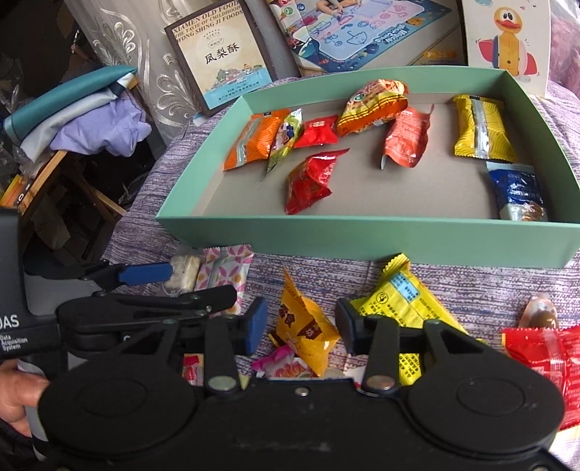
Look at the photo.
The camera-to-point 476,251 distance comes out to 157 millimetres.
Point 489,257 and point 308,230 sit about 135 millimetres from each other.
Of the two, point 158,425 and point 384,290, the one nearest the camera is point 158,425.
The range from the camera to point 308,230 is 193 millimetres.
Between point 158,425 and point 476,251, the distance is 194 millimetres.
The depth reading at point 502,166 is 195 millimetres.
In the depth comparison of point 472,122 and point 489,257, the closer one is point 489,257.
